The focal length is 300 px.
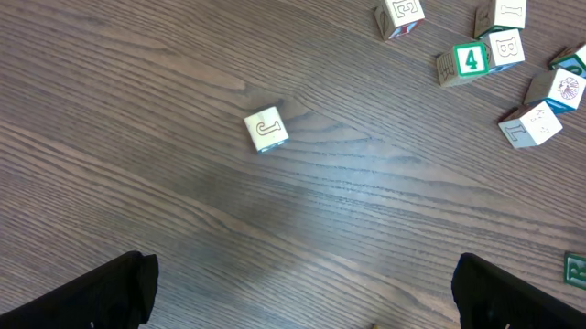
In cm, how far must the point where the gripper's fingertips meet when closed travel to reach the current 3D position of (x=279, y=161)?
19.4

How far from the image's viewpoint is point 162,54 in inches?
11.17

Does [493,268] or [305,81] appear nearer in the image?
[493,268]

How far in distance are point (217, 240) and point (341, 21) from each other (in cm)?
24.6

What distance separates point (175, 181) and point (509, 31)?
340 millimetres

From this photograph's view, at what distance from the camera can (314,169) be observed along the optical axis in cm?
28.7

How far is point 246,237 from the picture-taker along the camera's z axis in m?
0.280

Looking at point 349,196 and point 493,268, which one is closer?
point 493,268

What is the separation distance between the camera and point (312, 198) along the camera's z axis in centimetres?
28.6

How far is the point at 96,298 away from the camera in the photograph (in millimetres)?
70

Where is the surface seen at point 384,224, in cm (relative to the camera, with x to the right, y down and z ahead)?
(8.7, 5.8, 28.8)

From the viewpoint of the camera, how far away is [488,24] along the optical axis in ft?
0.919

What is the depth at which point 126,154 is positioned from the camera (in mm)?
277

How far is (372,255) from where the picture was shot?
11.27 inches

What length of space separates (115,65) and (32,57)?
7.6 centimetres

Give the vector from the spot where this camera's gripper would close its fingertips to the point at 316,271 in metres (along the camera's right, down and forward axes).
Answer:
(0.022, 0.068, 0.187)

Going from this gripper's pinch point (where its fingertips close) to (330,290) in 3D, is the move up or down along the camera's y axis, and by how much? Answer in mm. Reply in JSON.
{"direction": "down", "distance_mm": 86}

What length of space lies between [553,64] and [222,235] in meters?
0.368

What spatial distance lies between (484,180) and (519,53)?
4.82 inches

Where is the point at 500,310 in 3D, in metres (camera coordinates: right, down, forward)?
(0.051, 0.036, 0.072)

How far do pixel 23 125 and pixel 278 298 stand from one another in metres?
0.287

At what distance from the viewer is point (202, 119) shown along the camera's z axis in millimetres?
283

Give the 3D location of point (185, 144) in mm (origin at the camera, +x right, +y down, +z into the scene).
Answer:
(-103, -19, 281)

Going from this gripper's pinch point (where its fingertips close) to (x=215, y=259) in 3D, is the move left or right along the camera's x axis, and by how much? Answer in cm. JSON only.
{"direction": "left", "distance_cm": 7.3}

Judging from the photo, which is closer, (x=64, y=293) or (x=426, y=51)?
(x=64, y=293)
